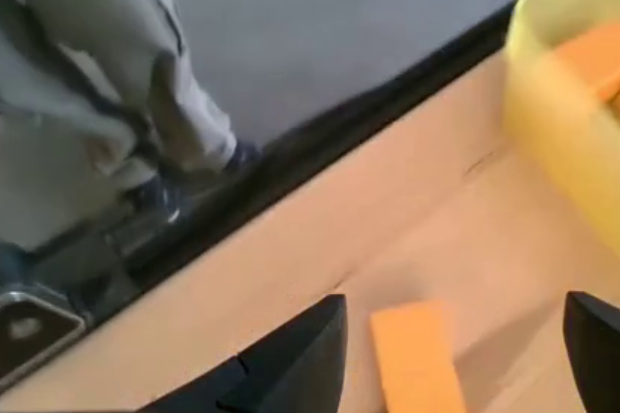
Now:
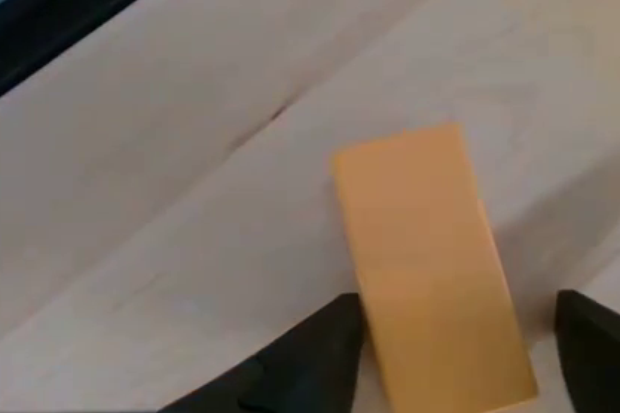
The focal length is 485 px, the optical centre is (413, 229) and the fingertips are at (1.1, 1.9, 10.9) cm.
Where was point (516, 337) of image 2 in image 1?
out of view
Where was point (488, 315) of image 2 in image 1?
[450, 403]
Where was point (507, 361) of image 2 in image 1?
out of view
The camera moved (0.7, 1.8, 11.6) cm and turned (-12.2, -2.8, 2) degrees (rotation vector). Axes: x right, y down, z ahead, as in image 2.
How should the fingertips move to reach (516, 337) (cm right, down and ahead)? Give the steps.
Match in image 1: out of view, so can't triangulate
Depth by eye ~ 9.3 cm
Right of the camera = (x - centre x) * depth / focal length = (516 - 413) * 9.3 / 485 = 2.0 cm
Down from the camera = (y - centre y) * depth / focal length = (337 - 229) * 9.3 / 485 = 2.1 cm
Offset = (right, down, depth) - fingertips = (2.0, 2.1, 9.3) - (1.1, 1.9, 10.9) = (0.9, 0.2, -1.6) cm
Between the fingers? yes
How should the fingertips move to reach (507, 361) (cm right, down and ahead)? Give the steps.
Match in image 1: out of view, so can't triangulate
Depth by eye ~ 9.3 cm
Right of the camera = (x - centre x) * depth / focal length = (507 - 413) * 9.3 / 485 = 1.8 cm
Down from the camera = (y - centre y) * depth / focal length = (361 - 229) * 9.3 / 485 = 2.5 cm
Offset = (right, down, depth) - fingertips = (1.8, 2.5, 9.3) - (1.1, 1.9, 10.9) = (0.7, 0.6, -1.6) cm
Between the fingers? yes
